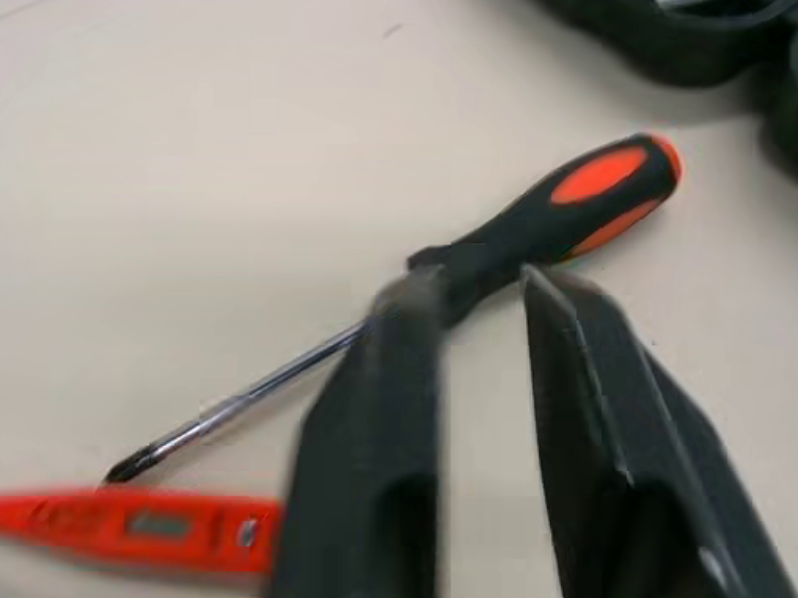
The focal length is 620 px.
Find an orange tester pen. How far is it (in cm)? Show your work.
Pixel: (121, 523)
Edges: (110, 562), (115, 489)
Apparent span = √((115 − 110)² + (562 − 489)²) = 73 px
True span ≈ 1.9 cm
Depth = focal length × true span / apparent span = 620 × 1.9 / 73 = 16.1 cm
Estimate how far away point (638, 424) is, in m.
0.06
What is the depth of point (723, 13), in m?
0.23
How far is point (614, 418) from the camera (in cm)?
6.0
